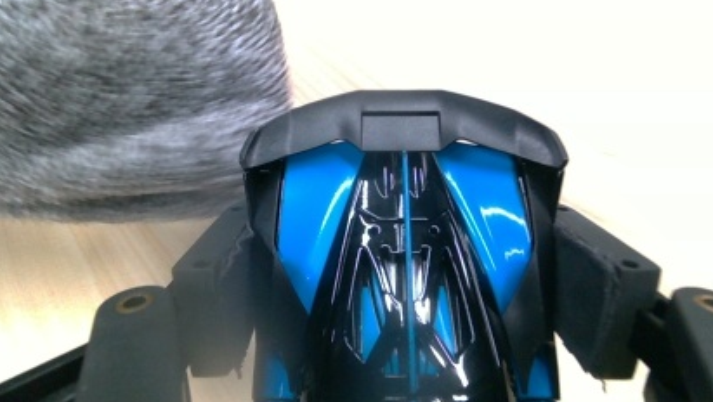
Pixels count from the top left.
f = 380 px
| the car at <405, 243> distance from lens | 7.3 cm |
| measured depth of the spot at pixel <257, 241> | 7.6 cm |
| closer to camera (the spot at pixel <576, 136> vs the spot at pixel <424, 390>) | the spot at pixel <424, 390> |
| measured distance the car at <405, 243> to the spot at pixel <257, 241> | 2.9 cm |
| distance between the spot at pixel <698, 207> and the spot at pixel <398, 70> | 15.6 cm |
